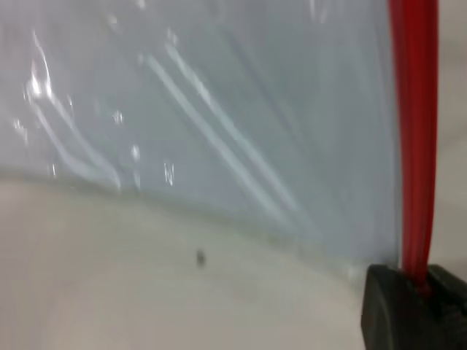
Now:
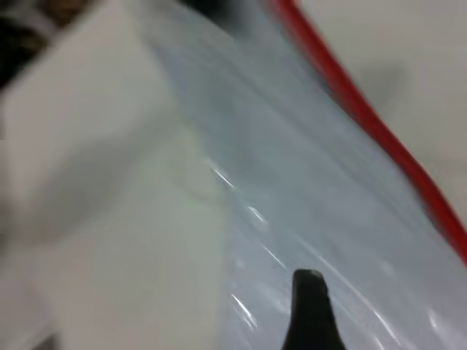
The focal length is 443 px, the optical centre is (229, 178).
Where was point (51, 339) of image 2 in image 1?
out of view
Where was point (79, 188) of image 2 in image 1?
out of view
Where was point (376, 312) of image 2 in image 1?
[230, 119]
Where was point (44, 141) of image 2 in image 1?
out of view
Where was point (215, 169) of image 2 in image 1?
out of view
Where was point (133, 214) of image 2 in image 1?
out of view
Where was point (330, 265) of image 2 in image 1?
[169, 48]
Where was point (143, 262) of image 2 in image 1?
out of view
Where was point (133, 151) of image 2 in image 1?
out of view
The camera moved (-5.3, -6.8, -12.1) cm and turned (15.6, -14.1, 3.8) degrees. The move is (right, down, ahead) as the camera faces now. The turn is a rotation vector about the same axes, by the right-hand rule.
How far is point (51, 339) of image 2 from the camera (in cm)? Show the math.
In image 1: out of view, so can't triangulate
Estimated depth ≈ 44.0 cm
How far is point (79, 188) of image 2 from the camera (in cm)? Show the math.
In image 1: out of view, so can't triangulate
Estimated depth ≈ 53.2 cm
